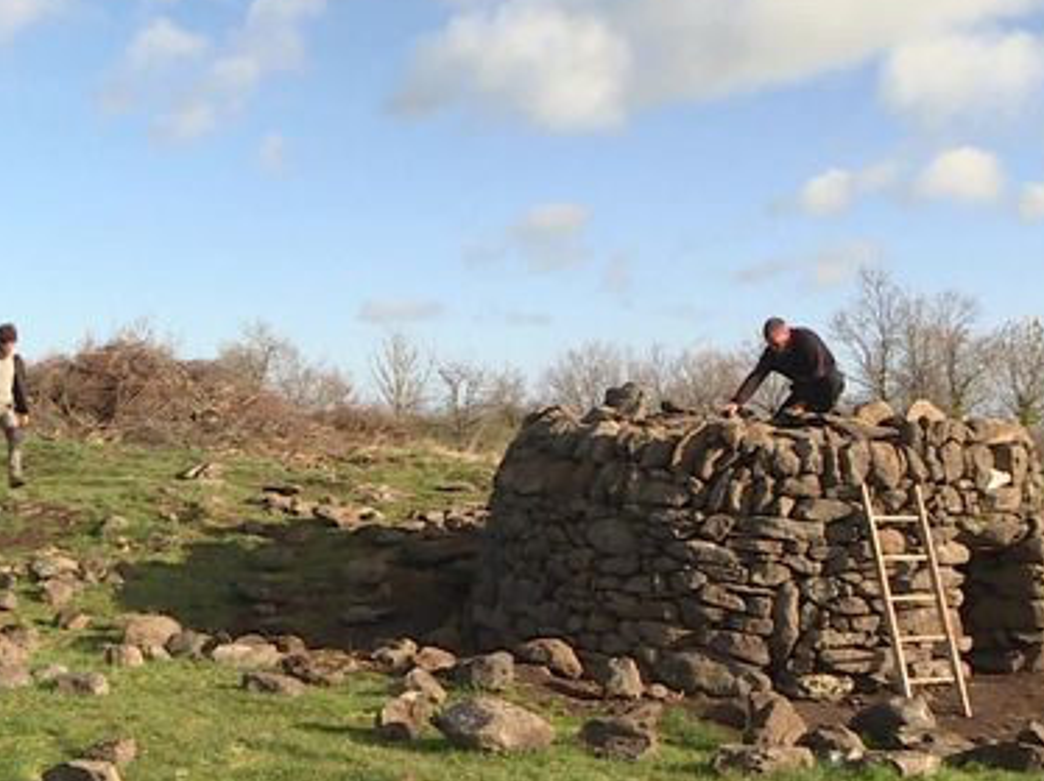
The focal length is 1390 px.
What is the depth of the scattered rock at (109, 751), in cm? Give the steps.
Edge pixels: (84, 747), (136, 758)
Real size ≈ 28.2 cm
Size in pixels = √((136 − 84)² + (758 − 747)²) = 53 px
Distance = focal length × real size ÷ size in pixels = 1390 × 28.2 ÷ 53 = 739.6 cm
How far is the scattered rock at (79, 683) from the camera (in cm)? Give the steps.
Edge pixels: (49, 682), (109, 685)
Real size ≈ 39.0 cm
Size in pixels = √((109 − 49)² + (685 − 682)²) = 60 px
Distance = focal length × real size ÷ size in pixels = 1390 × 39.0 ÷ 60 = 903.5 cm
